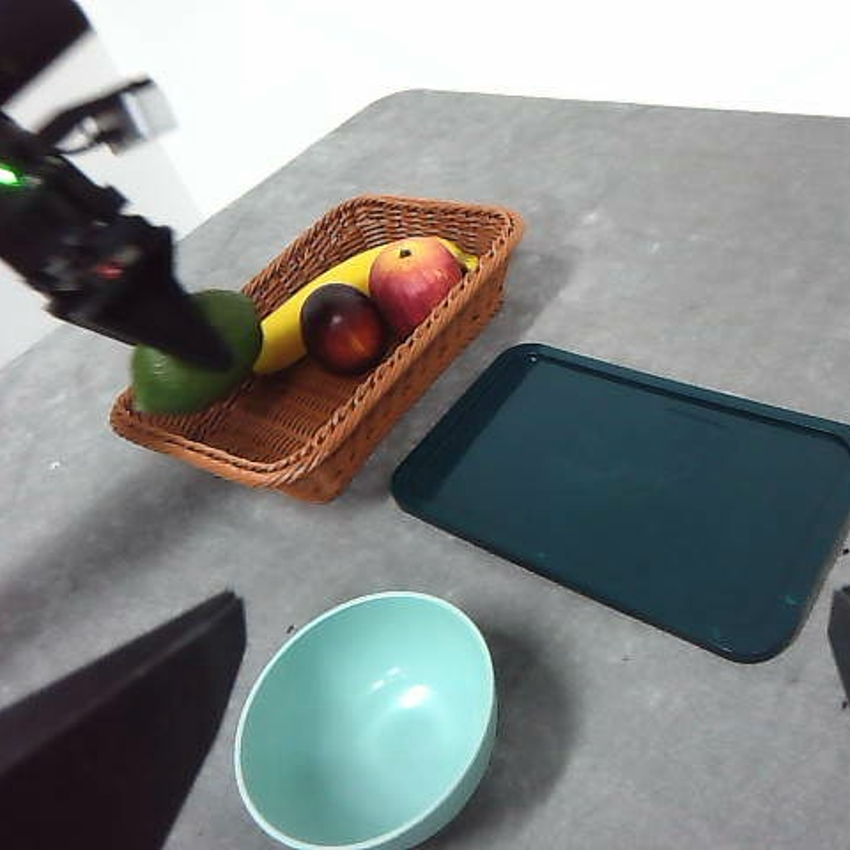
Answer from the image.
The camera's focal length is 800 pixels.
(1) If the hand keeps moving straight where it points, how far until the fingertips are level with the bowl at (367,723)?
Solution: roughly 21.3cm
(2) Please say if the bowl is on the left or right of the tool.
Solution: left
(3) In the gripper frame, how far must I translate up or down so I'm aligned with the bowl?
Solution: down by 21.1cm
